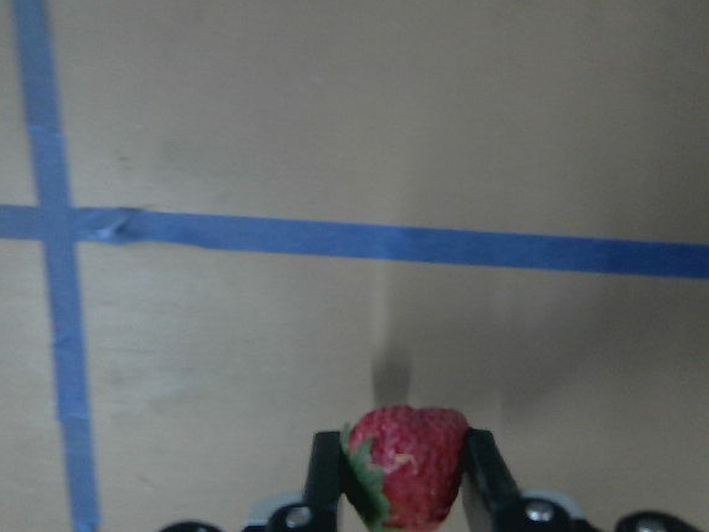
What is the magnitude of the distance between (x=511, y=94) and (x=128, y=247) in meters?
0.115

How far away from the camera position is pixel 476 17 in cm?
14.5

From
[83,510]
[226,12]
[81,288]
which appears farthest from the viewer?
[83,510]

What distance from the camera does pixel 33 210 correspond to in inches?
6.42

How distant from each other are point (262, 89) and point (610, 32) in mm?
91

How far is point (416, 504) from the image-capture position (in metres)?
0.137

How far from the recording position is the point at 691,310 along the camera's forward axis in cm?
16.3

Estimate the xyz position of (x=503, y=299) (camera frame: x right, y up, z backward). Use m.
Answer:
(0.043, -0.010, -0.164)

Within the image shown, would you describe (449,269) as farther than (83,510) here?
No

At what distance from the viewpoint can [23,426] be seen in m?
0.182

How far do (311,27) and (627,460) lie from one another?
0.521 ft

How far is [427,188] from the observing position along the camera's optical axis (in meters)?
0.157

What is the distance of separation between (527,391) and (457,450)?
1.54 inches

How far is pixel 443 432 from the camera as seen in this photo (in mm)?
143

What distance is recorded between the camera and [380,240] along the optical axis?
16.1 centimetres

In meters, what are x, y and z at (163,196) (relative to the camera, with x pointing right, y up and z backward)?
(-0.054, 0.020, -0.160)

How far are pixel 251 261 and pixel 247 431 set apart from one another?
0.055 meters

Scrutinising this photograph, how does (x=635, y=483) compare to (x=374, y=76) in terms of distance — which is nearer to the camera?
(x=374, y=76)

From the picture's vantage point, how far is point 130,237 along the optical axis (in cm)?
16.4

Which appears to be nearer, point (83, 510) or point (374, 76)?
point (374, 76)

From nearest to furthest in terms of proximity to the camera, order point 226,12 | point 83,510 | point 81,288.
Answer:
1. point 226,12
2. point 81,288
3. point 83,510

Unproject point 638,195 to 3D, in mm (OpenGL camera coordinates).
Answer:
(78, 19, -155)
